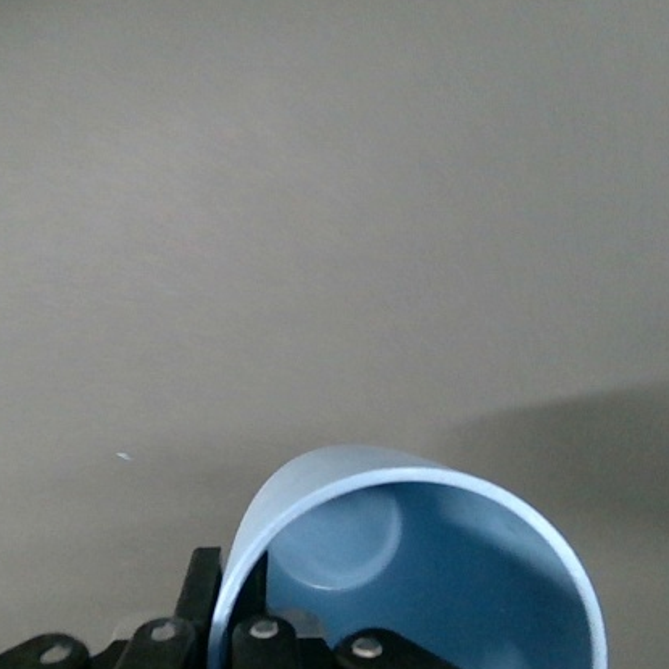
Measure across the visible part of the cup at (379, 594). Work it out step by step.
Physical size: about 8.0 cm
Opposite edges: (217, 596), (593, 592)
Apparent size = sqrt((593 - 217)^2 + (596 - 592)^2) = 376 px
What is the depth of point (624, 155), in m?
0.265
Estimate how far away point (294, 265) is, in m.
0.327
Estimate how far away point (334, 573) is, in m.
0.217
